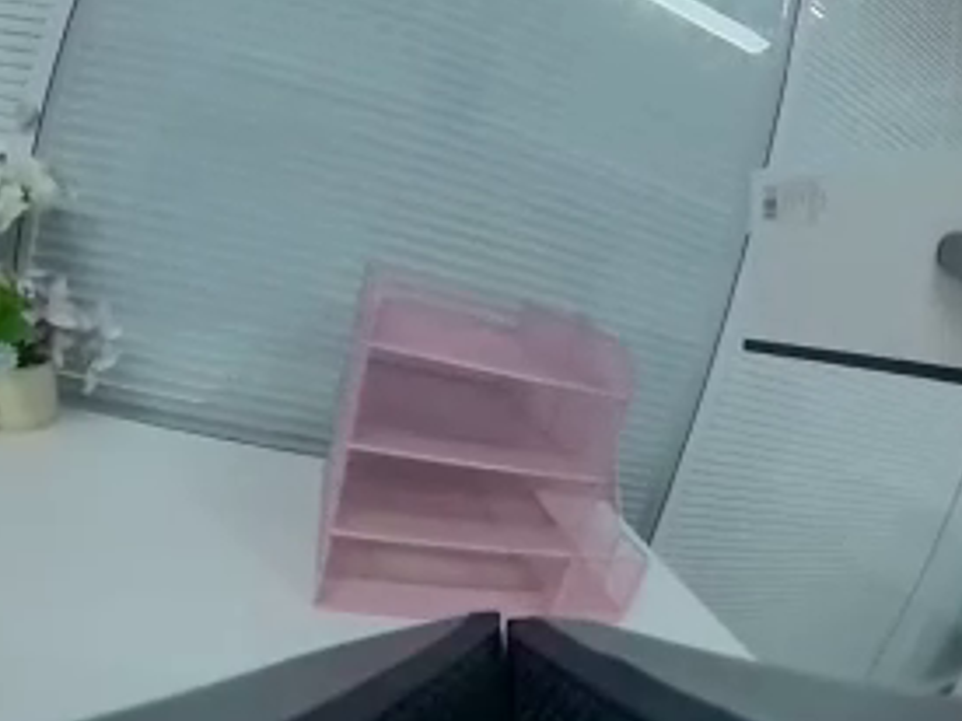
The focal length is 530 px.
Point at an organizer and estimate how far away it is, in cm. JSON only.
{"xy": [474, 460], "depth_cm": 44.9}
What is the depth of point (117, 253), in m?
0.620
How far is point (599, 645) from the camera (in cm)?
9.0
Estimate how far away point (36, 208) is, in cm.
51.9
